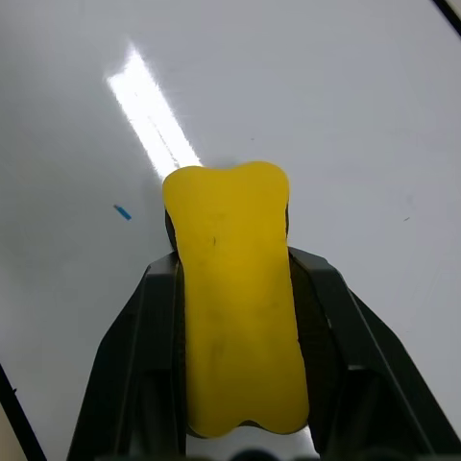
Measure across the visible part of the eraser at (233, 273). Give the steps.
Physical size: about 5.8 cm
Endpoints: (224, 169), (246, 421)
Size in pixels = sqrt((246 - 224)^2 + (421 - 169)^2) = 253 px
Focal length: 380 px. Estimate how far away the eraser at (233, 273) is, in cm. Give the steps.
Distance from the camera = focal length * physical size / size in pixels = 380 * 5.8 / 253 = 8.7 cm
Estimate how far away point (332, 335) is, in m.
0.065
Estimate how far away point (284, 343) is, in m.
0.078
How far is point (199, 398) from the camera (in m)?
0.076
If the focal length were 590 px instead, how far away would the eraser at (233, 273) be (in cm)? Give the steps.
Distance from the camera = focal length * physical size / size in pixels = 590 * 5.8 / 253 = 13.5 cm
